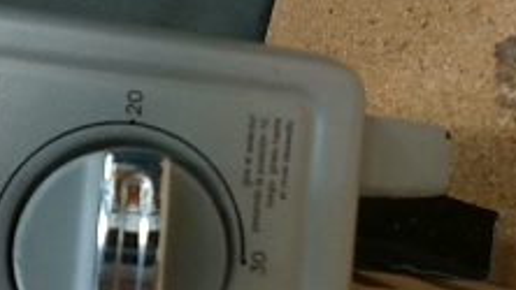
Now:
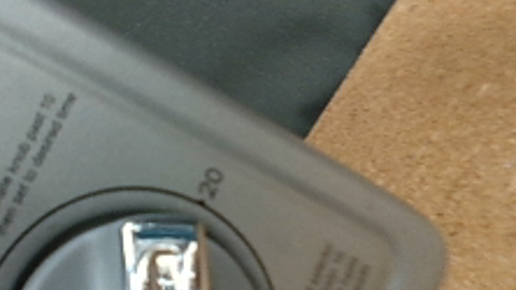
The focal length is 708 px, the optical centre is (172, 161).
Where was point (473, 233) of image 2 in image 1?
[440, 19]
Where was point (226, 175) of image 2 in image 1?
[145, 92]
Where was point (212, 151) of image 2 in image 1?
[127, 77]
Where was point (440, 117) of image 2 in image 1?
out of view
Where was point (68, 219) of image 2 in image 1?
[30, 174]
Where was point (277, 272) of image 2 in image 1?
[215, 154]
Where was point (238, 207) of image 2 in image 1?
[165, 114]
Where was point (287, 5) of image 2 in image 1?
out of view
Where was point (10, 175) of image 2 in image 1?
out of view
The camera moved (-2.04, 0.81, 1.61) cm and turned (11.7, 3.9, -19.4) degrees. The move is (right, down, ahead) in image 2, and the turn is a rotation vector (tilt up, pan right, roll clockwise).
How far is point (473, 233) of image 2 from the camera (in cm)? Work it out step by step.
Same point in image 1: (440, 19)
Lens distortion: small
Corrected for the turn = (440, 19) rotated by (-11.7, -3.9, 19.4) degrees = (392, 250)
Parallax in x = 392 - 473 = -81 px
Pixels from centre = 392 - 172 = 220 px
Depth = (focal length * move right - pixels from centre * move ahead) / parallax = (708 * (-2.04) - 220 * 1.61) / (-81) = (-1444.32 - 354.2) / (-81) = -1798.52 / (-81) = 22.2 cm
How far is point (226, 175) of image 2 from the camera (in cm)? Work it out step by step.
Same point in image 1: (145, 92)
Lens distortion: small
Corrected for the turn = (145, 92) rotated by (-11.7, -3.9, 19.4) degrees = (98, 221)
Parallax in x = 98 - 226 = -128 px
Pixels from centre = 98 - 172 = -74 px
Depth = (focal length * move right - pixels from centre * move ahead) / parallax = (708 * (-2.04) - (-74) * 1.61) / (-128) = (-1444.32 - (-119.14)) / (-128) = -1325.18 / (-128) = 10.4 cm
